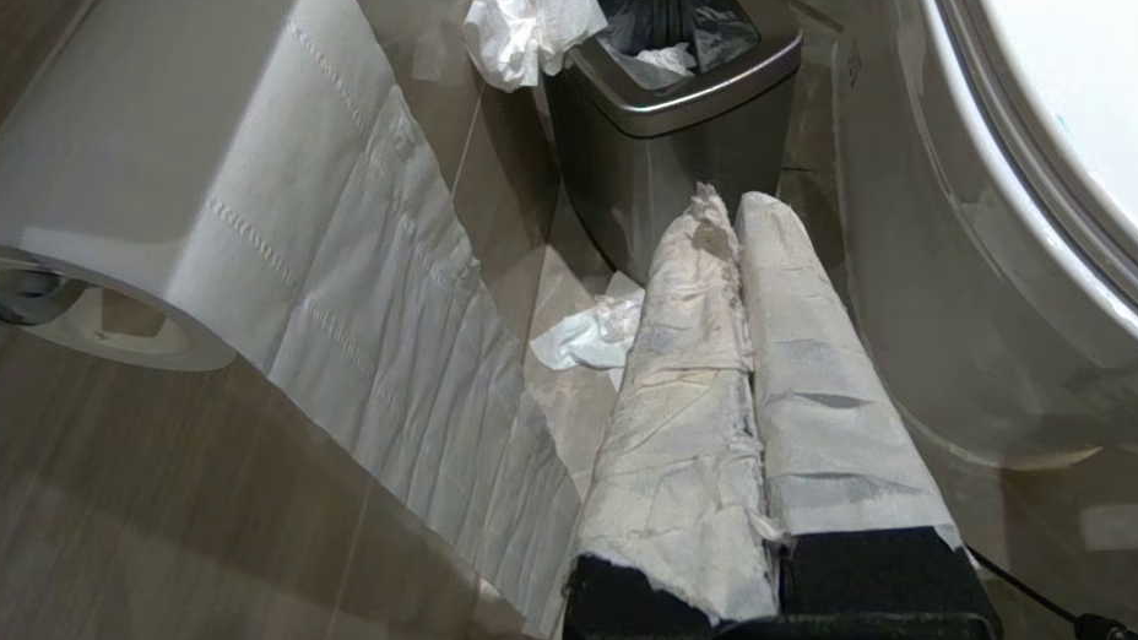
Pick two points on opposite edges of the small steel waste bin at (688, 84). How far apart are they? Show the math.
True size ≈ 21.7 cm
Opposite edges: (550, 114), (798, 61)
Size in the image = √((798 − 550)² + (114 − 61)²) = 254 px
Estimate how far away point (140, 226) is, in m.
0.160
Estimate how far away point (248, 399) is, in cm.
34.4
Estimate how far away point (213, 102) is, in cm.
17.9
